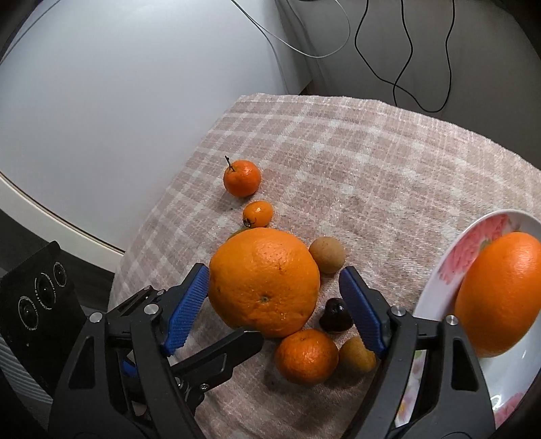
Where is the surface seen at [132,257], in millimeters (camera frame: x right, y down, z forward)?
(-206, 65, 253)

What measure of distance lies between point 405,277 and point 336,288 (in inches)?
2.03

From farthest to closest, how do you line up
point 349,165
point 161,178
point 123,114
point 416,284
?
point 161,178 > point 123,114 > point 349,165 > point 416,284

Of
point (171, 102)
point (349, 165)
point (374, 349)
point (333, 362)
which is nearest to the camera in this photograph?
point (374, 349)

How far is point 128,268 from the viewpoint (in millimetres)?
244

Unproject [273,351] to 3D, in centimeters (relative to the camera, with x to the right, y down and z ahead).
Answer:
(0.1, 10.2, 12.9)

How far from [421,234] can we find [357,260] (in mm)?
55

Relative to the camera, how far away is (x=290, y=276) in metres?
0.11

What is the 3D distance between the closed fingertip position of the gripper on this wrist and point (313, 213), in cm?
6.7

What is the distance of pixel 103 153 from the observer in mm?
215

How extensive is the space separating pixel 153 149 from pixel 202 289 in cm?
26.7

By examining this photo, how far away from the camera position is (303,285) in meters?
0.11

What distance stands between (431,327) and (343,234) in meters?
0.10

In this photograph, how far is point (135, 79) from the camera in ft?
0.68

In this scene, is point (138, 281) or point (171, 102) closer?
point (138, 281)

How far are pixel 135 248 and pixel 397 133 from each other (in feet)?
1.21

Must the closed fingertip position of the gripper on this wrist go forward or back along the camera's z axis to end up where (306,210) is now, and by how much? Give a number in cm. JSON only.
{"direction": "forward", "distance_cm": 4.9}

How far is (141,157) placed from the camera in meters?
0.27

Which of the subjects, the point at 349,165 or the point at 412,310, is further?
the point at 349,165

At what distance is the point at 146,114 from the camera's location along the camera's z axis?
0.24 meters

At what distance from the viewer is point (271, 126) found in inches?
9.87

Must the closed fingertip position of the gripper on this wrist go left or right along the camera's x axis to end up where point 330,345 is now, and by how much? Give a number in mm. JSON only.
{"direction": "right", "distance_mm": 33}

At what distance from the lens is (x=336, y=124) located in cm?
20.9

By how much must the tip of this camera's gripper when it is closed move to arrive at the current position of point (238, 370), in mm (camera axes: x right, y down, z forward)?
(-28, 89, 1)

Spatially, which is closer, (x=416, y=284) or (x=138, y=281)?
(x=416, y=284)

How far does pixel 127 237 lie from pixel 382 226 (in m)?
0.36

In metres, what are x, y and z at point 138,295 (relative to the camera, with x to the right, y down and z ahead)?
(-0.114, 0.070, 0.142)
